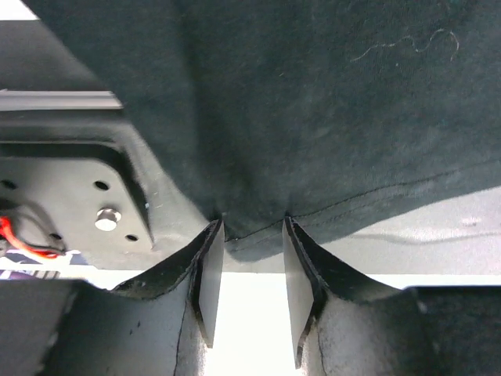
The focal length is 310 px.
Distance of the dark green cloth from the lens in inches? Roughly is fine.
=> 4 in
